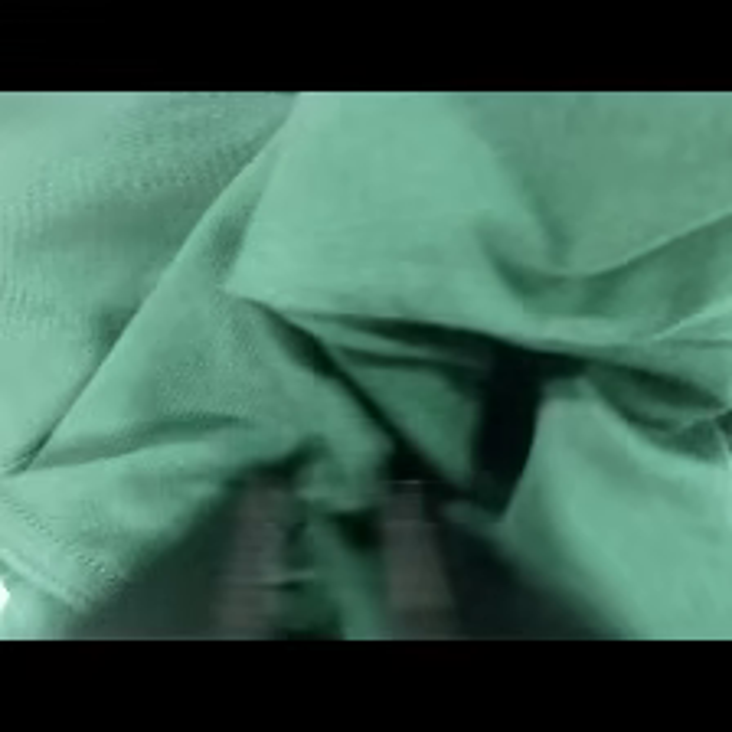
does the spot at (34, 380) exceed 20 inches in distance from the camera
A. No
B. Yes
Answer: A. No
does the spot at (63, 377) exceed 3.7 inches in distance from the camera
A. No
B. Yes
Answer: B. Yes
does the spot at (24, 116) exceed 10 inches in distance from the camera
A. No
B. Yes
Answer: A. No
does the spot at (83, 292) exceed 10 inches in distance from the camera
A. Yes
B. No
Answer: B. No
